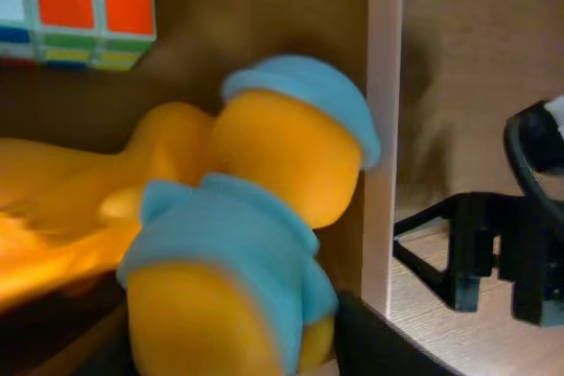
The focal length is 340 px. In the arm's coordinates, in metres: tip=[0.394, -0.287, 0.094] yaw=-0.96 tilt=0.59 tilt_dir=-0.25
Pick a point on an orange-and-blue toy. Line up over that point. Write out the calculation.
Orange-and-blue toy: at (266, 209)
Going straight down, the gripper lands at: (243, 308)
Gap right in the picture ≈ 0.001 m
Gap up in the picture ≈ 0.029 m
Picture right, in the arm's axes = (cos(yaw), sin(yaw)) = (cos(-0.96), sin(-0.96)) = (0.574, -0.819)
Picture up, in the arm's axes = (-sin(yaw), cos(yaw)) = (0.819, 0.574)
Move = gap right × picture right + gap up × picture up = 0.001 × (0.574, -0.819) + 0.029 × (0.819, 0.574) = (0.024, 0.016) m
New position = tip + move = (0.394, -0.287) + (0.024, 0.016) = (0.418, -0.271) m
Length of the move = √(0.024² + 0.016²) = 0.029 m
Lined up before moving (within 0.02 m)? 0.029 ≥ 0.02, so no
